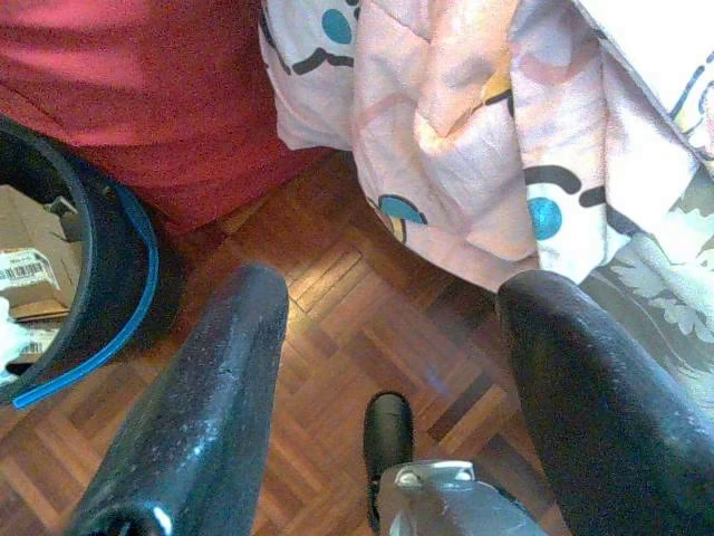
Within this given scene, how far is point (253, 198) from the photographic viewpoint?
2.083ft

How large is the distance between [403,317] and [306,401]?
0.601 feet

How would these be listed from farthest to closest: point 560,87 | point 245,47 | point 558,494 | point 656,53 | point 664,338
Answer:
point 245,47
point 664,338
point 560,87
point 656,53
point 558,494

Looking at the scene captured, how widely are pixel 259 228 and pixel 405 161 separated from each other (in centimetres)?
40.4

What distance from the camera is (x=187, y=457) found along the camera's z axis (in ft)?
0.176

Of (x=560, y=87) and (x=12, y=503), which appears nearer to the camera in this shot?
(x=560, y=87)

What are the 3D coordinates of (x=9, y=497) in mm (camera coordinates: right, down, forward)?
(-503, 326, 635)

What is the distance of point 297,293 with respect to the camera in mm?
654

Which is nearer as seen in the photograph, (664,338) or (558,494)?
(558,494)

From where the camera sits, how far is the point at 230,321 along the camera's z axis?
7.3 cm

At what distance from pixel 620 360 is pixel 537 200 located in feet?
0.588

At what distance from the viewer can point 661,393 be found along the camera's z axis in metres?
0.061

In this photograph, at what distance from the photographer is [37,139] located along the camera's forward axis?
0.350 metres

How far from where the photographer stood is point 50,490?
24.84 inches

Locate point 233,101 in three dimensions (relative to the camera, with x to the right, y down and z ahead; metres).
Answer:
(-0.119, -0.157, 0.414)

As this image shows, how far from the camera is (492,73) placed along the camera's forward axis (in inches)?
8.45

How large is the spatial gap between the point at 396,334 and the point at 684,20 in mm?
515

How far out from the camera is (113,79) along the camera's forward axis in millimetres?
324

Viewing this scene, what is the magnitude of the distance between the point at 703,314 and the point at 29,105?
47.0cm

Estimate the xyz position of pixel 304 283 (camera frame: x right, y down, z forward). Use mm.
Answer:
(-83, 20, 655)

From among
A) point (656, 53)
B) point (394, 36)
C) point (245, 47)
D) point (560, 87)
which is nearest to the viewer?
point (656, 53)

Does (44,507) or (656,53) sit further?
(44,507)

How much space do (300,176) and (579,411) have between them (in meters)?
0.627
